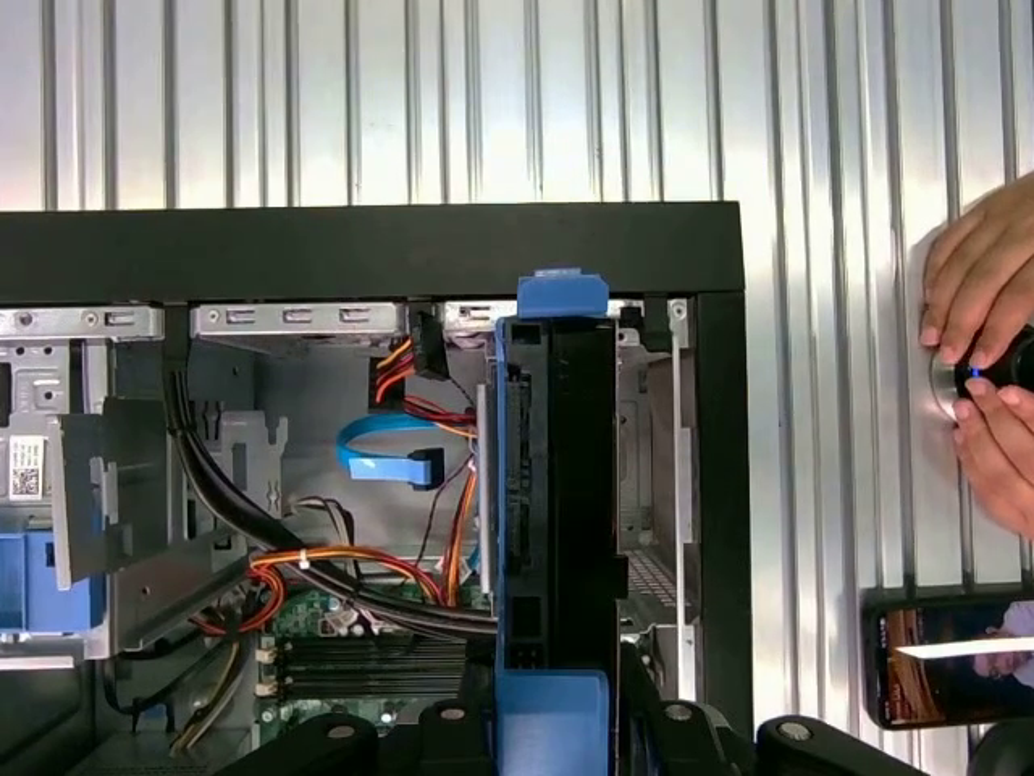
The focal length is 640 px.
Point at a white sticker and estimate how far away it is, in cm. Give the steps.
Location: (26, 448)
Edge pixels: (27, 435), (27, 500)
Apparent size = 500 - 435 = 65 px
Real size ~ 2.6 cm
Depth = focal length * real size / apparent size = 640 * 2.6 / 65 = 25.6 cm
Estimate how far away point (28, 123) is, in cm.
41.7
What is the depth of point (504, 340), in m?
0.128
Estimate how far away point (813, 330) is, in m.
0.422
